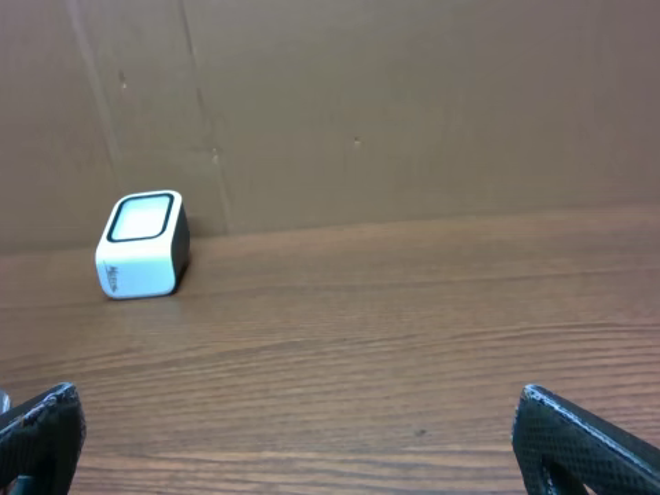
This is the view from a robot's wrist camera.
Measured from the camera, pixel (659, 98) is twenty-two inches away.
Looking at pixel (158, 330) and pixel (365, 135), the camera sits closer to pixel (158, 330).
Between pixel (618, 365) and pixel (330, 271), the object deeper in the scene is pixel (330, 271).
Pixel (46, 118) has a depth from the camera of twenty-three inches.
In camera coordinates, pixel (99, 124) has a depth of twenty-three inches.
